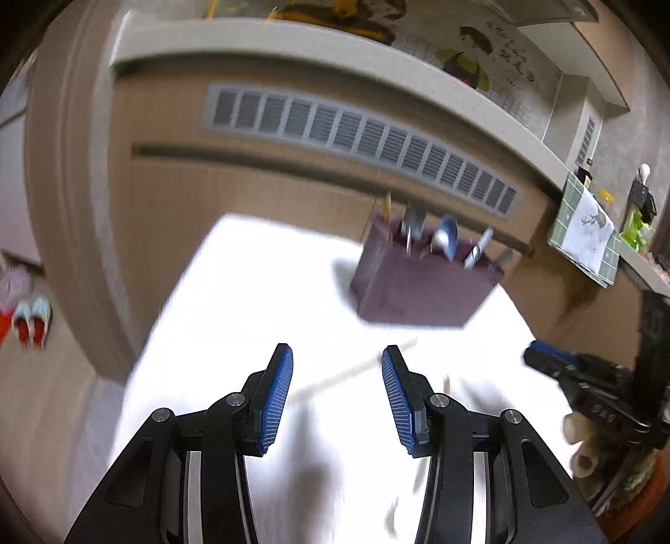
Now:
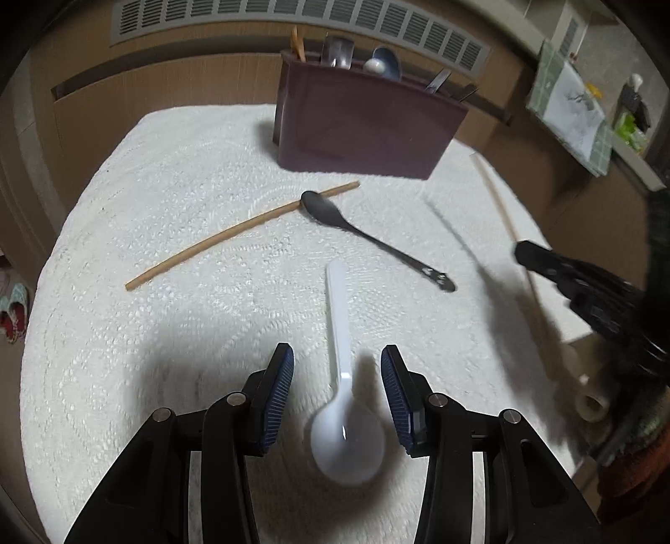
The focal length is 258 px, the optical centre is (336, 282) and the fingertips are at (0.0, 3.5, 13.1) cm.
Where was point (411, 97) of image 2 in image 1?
[463, 272]
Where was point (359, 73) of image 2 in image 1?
[430, 254]
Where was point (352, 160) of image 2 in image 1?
[413, 316]
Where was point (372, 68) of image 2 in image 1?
[438, 241]
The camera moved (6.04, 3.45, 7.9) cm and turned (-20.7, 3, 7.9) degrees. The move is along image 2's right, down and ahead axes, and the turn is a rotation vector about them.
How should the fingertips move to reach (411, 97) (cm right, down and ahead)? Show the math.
Match in image 1: (463, 272)
Lens distortion: too large to triangulate
Estimated depth ≈ 17.5 cm
Right of the camera ≈ 6.5 cm
Down from the camera ≈ -16.1 cm
Offset = (right, down, depth) − fingertips = (6.5, -16.1, 17.5) − (0.0, 3.5, 13.1) = (6.5, -19.6, 4.4) cm
Between the fingers? no
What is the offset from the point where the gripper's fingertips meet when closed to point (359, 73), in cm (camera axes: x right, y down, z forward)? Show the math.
Match in image 1: (430, 254)
Lens distortion: too large to triangulate
Estimated depth ≈ 14.8 cm
Right of the camera ≈ 1.8 cm
Down from the camera ≈ -16.0 cm
Offset = (right, down, depth) − fingertips = (1.8, -16.0, 14.8) − (0.0, 3.5, 13.1) = (1.8, -19.5, 1.7) cm
Between the fingers? no
